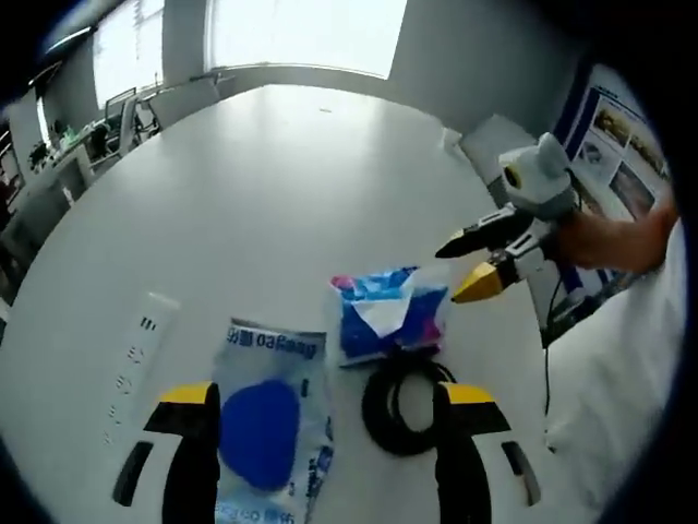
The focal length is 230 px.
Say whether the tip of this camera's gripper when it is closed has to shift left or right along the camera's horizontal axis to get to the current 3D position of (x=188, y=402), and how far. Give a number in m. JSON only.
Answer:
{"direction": "left", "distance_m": 0.062}

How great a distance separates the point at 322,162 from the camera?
0.452 metres

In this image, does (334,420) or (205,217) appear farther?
(205,217)

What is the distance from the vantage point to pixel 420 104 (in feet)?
4.462

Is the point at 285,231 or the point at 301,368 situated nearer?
the point at 301,368

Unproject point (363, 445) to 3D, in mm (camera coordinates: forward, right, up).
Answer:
(190, 24, -176)

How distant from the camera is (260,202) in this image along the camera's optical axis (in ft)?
1.201

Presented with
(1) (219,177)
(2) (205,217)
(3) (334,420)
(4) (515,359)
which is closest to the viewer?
(3) (334,420)

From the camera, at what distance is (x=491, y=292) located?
17.8 cm

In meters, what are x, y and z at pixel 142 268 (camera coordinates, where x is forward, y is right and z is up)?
(0.273, -0.321, 0.011)

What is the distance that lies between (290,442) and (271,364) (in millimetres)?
86

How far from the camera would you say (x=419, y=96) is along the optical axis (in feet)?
4.304

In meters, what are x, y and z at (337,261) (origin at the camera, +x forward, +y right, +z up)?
(0.313, -0.004, 0.018)

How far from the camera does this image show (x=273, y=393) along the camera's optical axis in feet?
0.670

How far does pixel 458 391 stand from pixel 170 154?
0.784 metres

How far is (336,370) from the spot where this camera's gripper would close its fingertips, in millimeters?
121

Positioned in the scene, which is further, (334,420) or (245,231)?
(245,231)

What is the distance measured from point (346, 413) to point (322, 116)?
2.585ft

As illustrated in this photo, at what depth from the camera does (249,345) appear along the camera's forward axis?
22.7cm

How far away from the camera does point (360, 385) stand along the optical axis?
0.227 metres

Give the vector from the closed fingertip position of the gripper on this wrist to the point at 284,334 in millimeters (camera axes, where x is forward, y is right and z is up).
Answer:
(111, -57, -13)

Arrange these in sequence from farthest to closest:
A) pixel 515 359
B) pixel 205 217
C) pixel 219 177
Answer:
pixel 219 177 > pixel 205 217 > pixel 515 359

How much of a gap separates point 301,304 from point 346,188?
0.789 feet

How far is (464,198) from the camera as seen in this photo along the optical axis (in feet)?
1.451

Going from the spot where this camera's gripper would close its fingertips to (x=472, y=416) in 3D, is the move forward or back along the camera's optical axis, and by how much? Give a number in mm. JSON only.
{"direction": "back", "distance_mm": 60}

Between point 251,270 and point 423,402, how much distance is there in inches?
10.57

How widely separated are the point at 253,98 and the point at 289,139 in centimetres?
58.3
